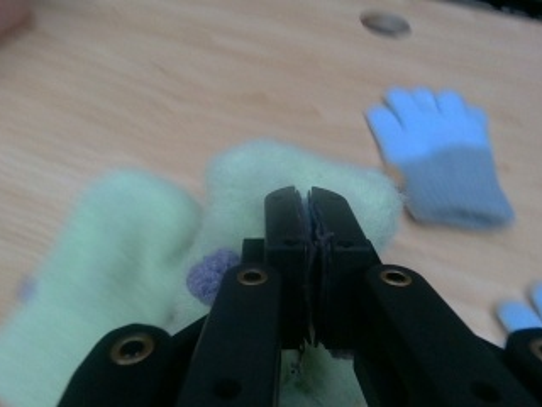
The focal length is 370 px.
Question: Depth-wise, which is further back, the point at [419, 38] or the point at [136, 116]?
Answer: Measured from the camera, the farther of the point at [419, 38] and the point at [136, 116] is the point at [419, 38].

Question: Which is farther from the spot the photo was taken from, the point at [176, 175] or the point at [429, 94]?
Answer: Of the pair the point at [176, 175] and the point at [429, 94], the one farther out is the point at [429, 94].

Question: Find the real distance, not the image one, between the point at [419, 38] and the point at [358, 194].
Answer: The point at [419, 38] and the point at [358, 194] sit about 12.1 in from each other.

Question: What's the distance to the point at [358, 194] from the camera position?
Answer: The depth at the point at [358, 194] is 4.6 in.

